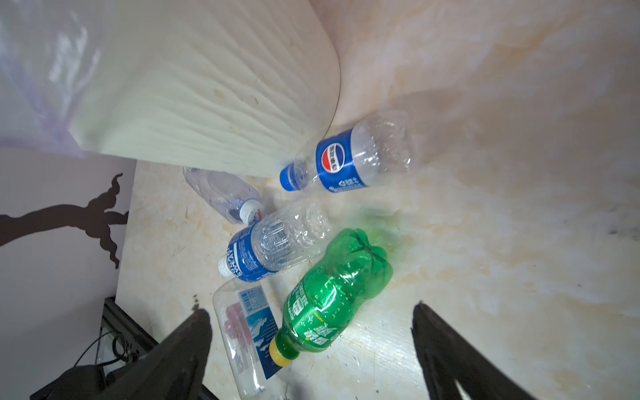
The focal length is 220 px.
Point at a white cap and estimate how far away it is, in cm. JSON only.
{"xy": [252, 210], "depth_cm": 29.2}
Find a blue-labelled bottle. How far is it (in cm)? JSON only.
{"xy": [354, 160], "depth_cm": 20.0}
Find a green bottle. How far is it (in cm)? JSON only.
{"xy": [347, 278], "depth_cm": 19.3}
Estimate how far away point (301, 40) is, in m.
0.207
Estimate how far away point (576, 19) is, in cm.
17.5
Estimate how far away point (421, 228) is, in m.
0.217
